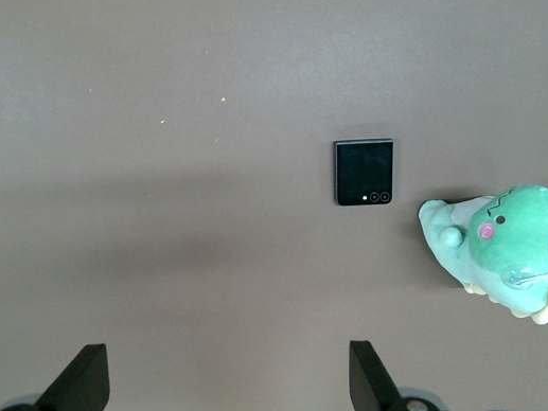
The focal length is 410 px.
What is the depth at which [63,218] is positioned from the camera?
0.540 meters

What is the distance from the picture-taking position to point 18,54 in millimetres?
492

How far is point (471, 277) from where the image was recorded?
468 millimetres

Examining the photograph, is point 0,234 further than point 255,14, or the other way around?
point 0,234

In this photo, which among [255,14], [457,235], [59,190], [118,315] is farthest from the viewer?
[118,315]

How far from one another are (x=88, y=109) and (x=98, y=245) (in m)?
0.181

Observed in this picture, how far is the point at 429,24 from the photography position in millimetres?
500

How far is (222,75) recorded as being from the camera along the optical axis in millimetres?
506

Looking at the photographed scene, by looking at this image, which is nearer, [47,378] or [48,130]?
[48,130]

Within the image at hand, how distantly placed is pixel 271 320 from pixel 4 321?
38.4cm

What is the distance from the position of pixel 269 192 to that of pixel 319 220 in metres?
0.077

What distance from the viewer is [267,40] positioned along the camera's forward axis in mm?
499

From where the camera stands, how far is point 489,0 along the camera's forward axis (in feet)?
1.625

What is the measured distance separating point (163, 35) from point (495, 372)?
65.0 centimetres

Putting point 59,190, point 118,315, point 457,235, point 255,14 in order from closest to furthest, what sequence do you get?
1. point 457,235
2. point 255,14
3. point 59,190
4. point 118,315

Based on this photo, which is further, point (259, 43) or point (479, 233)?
point (259, 43)

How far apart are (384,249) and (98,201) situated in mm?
389

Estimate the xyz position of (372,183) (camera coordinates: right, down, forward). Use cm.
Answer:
(12.6, -2.8, 53.2)

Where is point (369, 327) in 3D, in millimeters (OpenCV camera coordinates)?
(134, 172, 585)

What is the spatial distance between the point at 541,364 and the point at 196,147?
57.6cm

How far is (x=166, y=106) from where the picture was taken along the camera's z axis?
0.512 meters

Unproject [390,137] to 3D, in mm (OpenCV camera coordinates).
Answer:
(148, -87, 529)

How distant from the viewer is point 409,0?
0.493m
